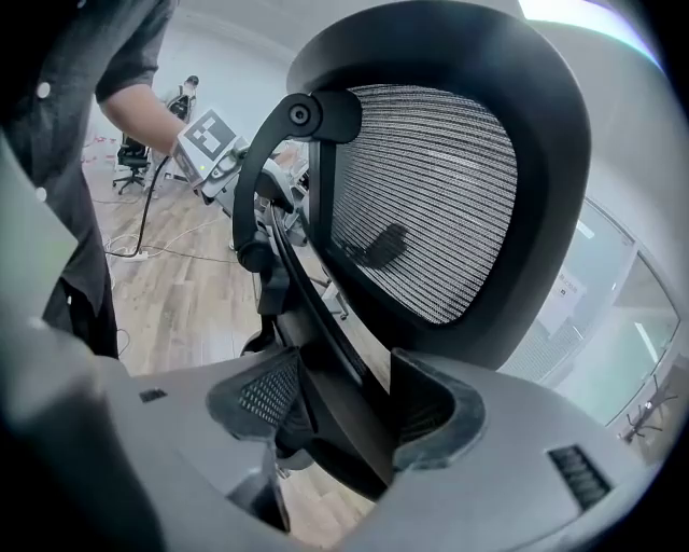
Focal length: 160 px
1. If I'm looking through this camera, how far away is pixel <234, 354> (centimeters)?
Approx. 79.7cm.
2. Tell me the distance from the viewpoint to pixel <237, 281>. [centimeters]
Approx. 120.9cm.
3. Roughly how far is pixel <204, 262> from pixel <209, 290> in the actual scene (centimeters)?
Approx. 32.8cm.
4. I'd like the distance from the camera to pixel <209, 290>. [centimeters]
Approx. 98.1cm.
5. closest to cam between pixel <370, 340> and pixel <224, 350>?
Pixel <224, 350>.
